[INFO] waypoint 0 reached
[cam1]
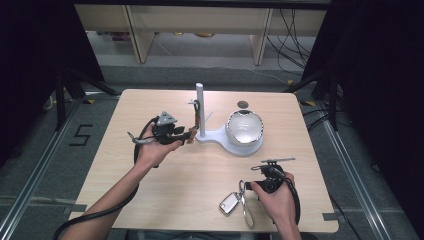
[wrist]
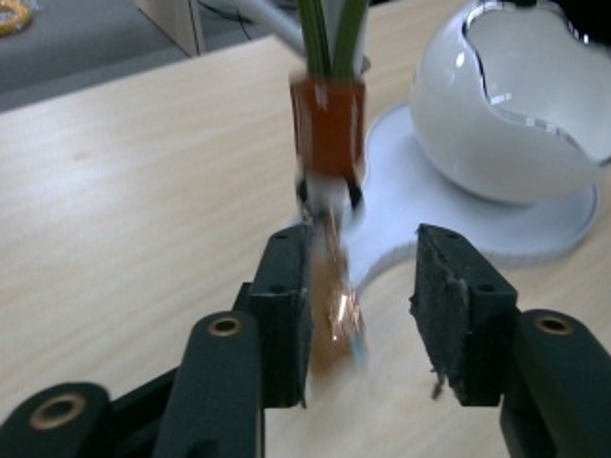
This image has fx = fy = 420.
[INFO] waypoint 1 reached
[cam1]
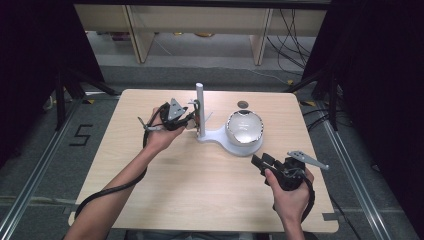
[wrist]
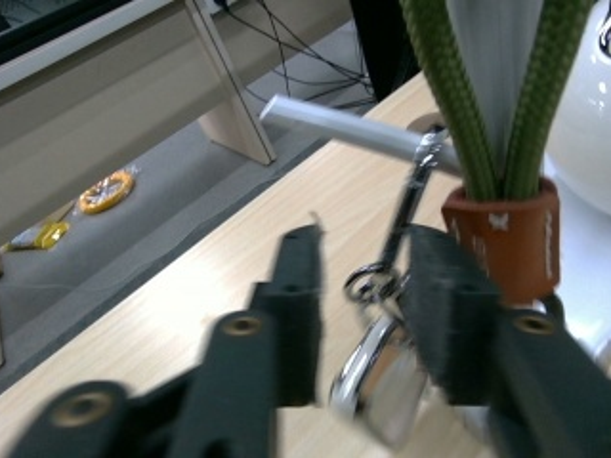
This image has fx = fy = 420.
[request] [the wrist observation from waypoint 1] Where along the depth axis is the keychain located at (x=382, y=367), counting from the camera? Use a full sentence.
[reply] The distance from the camera to the keychain located at (x=382, y=367) comes out to 13.3cm.
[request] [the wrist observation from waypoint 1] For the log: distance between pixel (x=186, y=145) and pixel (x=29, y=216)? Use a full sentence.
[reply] Pixel (x=29, y=216) lies at a distance from pixel (x=186, y=145) of about 97.7cm.
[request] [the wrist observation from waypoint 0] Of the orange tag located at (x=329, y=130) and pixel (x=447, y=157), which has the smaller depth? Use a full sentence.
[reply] Looking at the orange tag located at (x=329, y=130) and pixel (x=447, y=157), the camera sits closer to the orange tag located at (x=329, y=130).
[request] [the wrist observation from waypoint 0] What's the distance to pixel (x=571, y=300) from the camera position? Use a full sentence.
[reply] Along the camera's viewing axis, pixel (x=571, y=300) is 23.9cm out.
